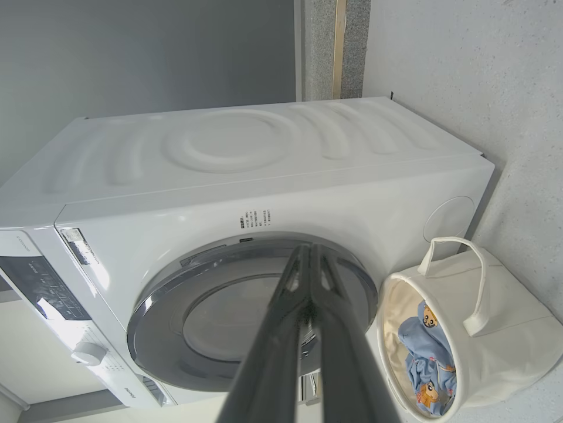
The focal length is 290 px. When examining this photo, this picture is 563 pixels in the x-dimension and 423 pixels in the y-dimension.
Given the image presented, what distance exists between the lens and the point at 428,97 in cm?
72.6

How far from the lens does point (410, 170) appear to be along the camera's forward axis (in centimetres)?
48.8

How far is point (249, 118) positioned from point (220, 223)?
0.33 metres

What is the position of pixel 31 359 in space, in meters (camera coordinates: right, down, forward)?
(-1.126, 0.665, 1.327)

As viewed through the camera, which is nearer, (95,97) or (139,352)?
(139,352)

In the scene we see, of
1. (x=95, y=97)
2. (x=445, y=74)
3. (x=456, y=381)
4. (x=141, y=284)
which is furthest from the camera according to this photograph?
(x=95, y=97)

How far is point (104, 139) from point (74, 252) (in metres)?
0.27

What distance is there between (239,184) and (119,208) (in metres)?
0.17

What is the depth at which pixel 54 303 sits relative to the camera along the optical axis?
19.25 inches

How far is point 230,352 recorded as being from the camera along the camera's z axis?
651 mm

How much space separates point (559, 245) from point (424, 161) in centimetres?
26.0

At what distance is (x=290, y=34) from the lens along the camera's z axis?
3.790 feet

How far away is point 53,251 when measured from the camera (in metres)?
0.44

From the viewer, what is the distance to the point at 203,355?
2.073 feet

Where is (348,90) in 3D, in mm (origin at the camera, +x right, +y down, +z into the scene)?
(245, -439, 1063)

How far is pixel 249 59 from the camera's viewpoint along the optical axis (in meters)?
1.17

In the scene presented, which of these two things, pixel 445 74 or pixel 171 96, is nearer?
pixel 445 74

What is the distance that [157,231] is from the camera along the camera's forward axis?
462 mm

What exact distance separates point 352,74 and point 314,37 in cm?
21.1

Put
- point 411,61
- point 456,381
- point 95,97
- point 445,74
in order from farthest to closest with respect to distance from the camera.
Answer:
point 95,97, point 411,61, point 445,74, point 456,381

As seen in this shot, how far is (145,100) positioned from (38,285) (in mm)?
879

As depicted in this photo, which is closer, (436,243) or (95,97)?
(436,243)

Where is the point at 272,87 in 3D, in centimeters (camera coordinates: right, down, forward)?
(-3.3, -50.4, 122.8)
